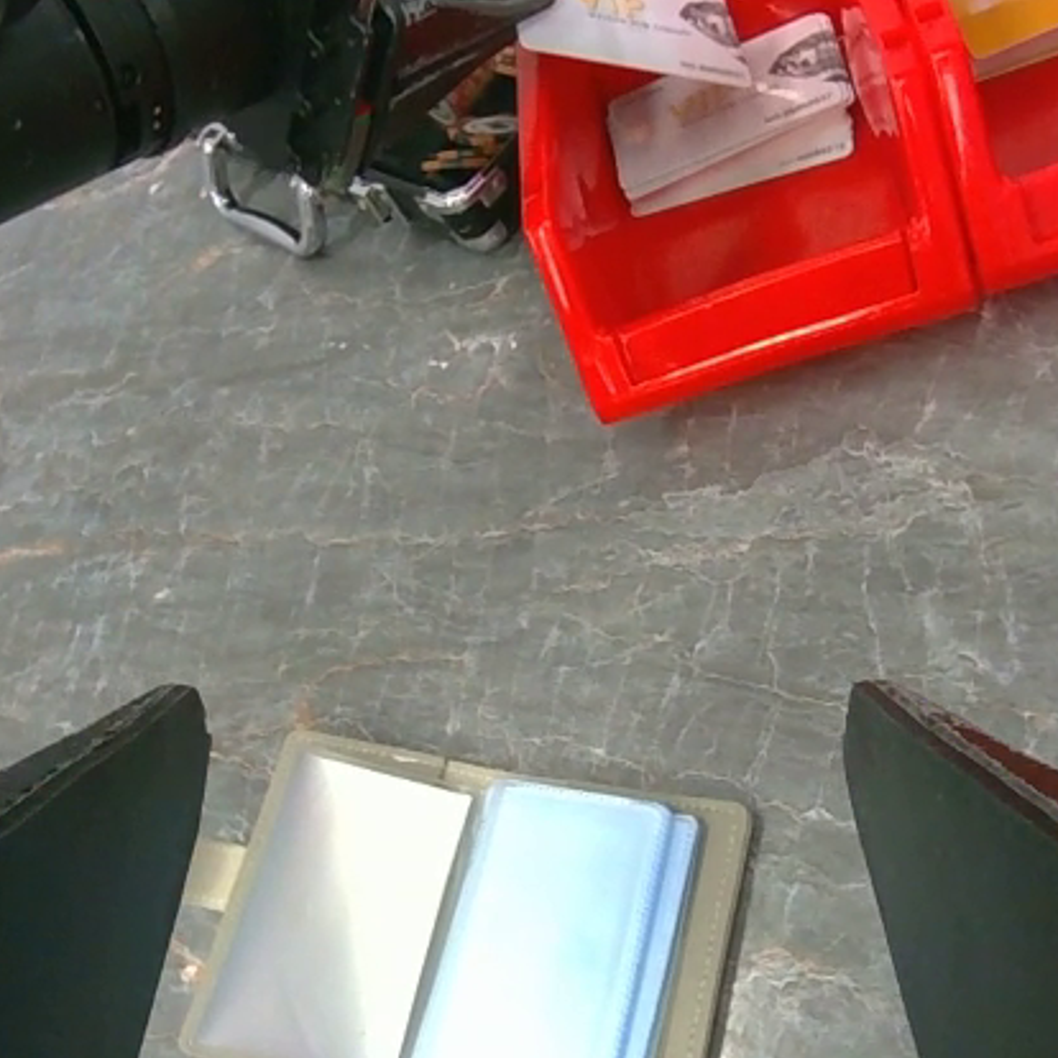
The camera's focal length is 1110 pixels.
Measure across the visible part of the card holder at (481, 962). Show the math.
Real size ≈ 14.1 cm
Endpoints: (227, 916), (717, 1005)
Apparent size = √((717 - 227)² + (1005 - 916)²) = 498 px
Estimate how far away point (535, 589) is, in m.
0.374
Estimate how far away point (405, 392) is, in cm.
44.8
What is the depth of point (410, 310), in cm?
47.1
